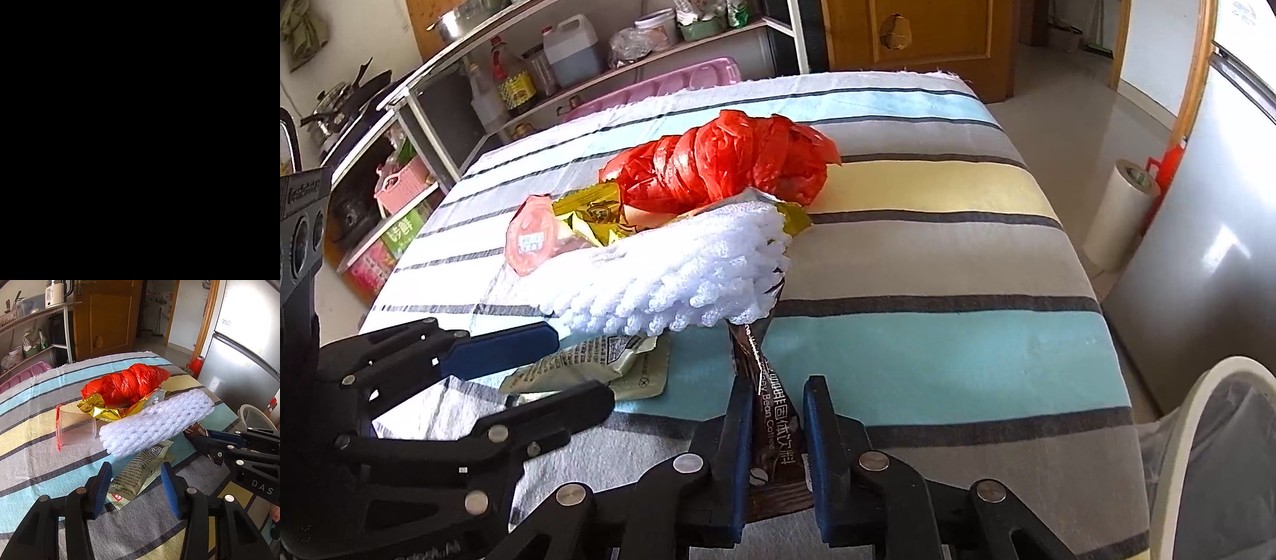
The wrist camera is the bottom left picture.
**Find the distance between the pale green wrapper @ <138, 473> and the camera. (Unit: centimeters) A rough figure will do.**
10 centimeters.

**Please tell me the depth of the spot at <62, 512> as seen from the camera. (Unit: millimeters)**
55 millimeters.

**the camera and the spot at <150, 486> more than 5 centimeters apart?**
Yes.

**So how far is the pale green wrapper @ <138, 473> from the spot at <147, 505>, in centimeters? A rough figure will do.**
3 centimeters.

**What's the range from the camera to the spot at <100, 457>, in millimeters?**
127 millimeters.

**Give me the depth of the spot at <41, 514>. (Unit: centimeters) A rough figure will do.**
4 centimeters.

